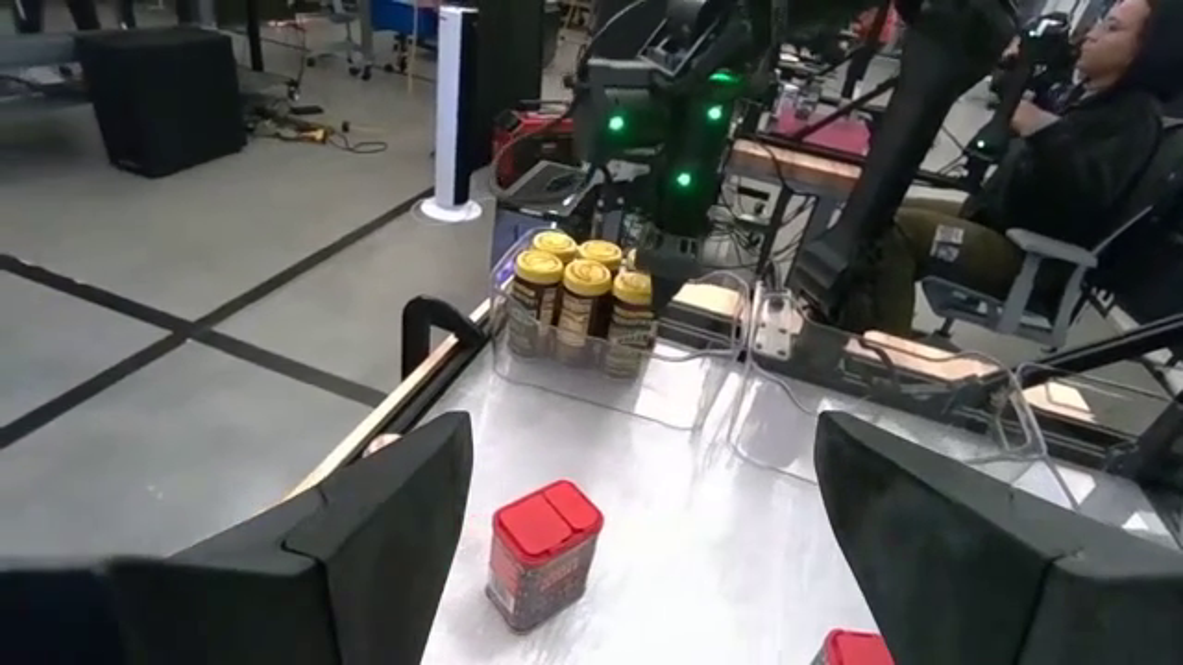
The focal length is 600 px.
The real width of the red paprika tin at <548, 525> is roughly four inches.
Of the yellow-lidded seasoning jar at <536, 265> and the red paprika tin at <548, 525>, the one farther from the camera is the yellow-lidded seasoning jar.
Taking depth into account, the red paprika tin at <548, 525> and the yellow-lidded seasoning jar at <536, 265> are twelve inches apart.
